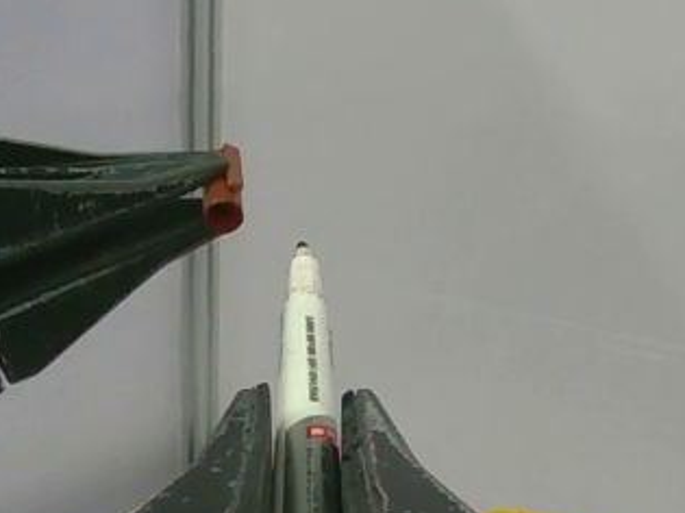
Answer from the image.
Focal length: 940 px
Query: Depth check: which is nearer the camera, pixel <564, 29> or pixel <270, 218>?
Result: pixel <564, 29>
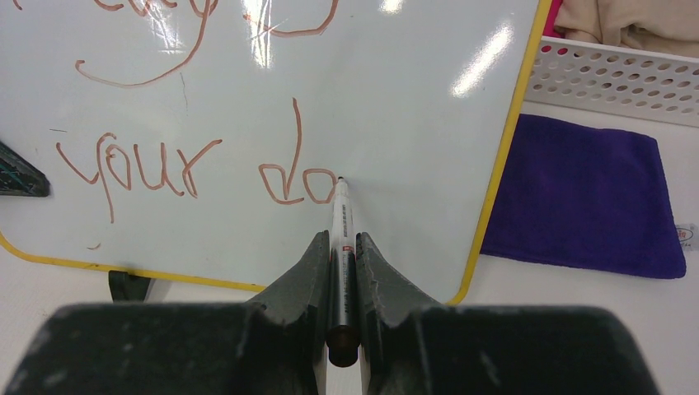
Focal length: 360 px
Query: Depth check: which is nearer the camera, pixel <456, 270> or pixel <361, 40>?
Result: pixel <361, 40>
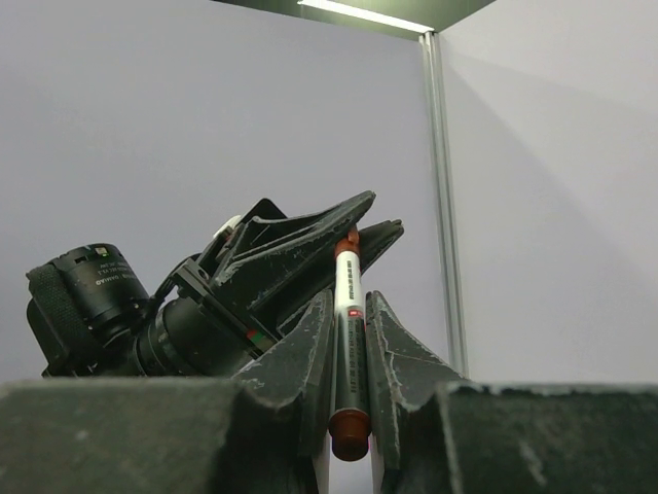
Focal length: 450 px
Query: Depth check: which is nearer the camera, pixel <240, 293> or pixel <56, 139>?
Result: pixel <240, 293>
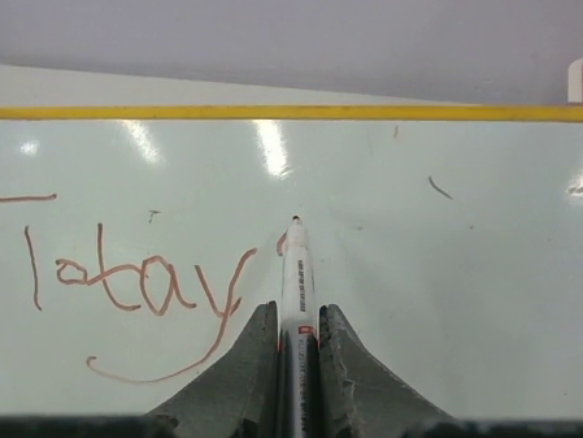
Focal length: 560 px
Query: Depth check: which is nearer the camera, pixel <78, 345> or pixel <229, 372>?
Result: pixel <229, 372>
